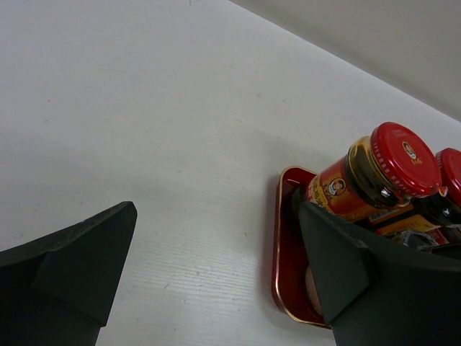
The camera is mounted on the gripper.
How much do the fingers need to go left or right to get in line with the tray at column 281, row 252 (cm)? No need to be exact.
Right: 6 centimeters.
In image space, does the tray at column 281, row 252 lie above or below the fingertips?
Below.
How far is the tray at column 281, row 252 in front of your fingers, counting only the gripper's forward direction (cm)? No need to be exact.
Roughly 4 centimeters.
